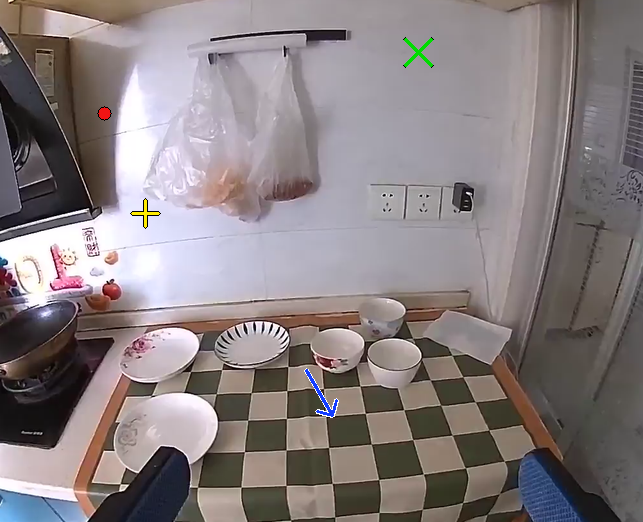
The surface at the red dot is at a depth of 0.804m.
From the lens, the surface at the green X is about 0.797m away.
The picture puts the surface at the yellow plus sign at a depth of 0.917m.
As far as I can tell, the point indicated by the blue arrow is 0.695m from the camera.
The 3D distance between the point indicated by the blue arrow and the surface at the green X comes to 0.796m.
